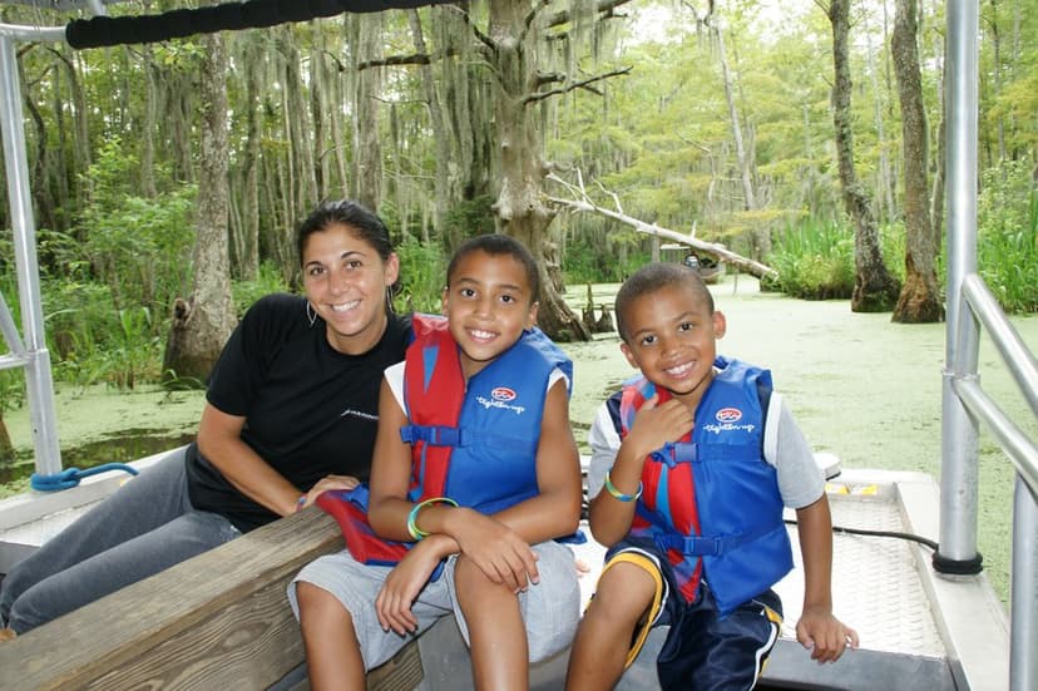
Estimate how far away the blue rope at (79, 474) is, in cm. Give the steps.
Endpoints: (30, 485), (136, 468)
True size ≈ 31.4 cm
Size in the image = sqrt((136 - 30)^2 + (485 - 468)^2) = 107 px
Focal length ≈ 790 px
Distance = focal length * true size / size in the image = 790 * 31.4 / 107 = 231.8 cm
